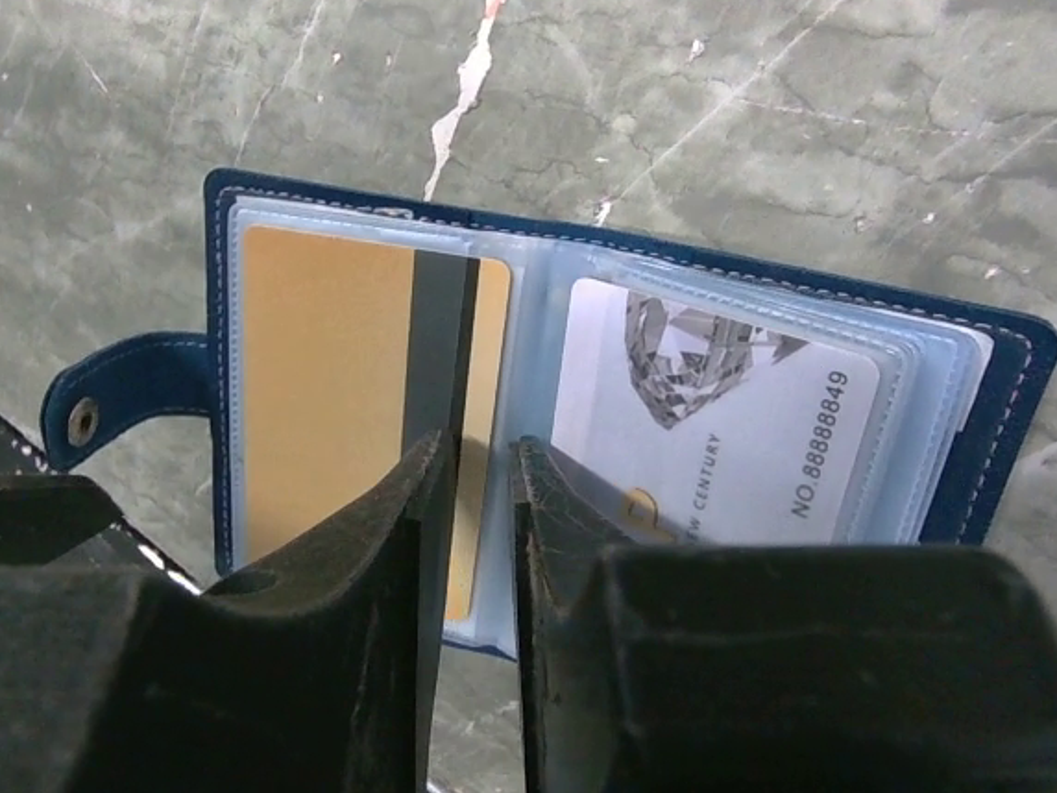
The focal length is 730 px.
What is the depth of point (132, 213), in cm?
19.4
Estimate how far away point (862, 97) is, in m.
0.115
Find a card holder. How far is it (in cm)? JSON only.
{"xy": [377, 320], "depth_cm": 15.3}
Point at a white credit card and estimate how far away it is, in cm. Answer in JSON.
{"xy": [719, 427], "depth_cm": 12.9}
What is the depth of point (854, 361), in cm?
11.7
